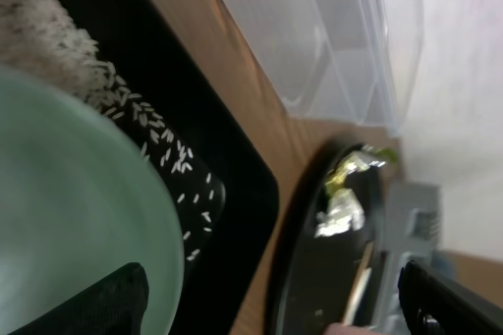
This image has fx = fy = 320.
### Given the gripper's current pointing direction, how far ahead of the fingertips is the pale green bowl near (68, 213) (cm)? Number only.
4.2

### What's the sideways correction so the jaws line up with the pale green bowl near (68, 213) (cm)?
left by 8.7

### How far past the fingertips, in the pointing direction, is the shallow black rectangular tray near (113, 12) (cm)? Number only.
7.1

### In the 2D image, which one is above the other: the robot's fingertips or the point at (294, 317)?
the robot's fingertips

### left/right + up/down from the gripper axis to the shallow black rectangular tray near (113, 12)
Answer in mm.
left by 64 / up by 72

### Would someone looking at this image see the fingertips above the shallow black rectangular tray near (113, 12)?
no

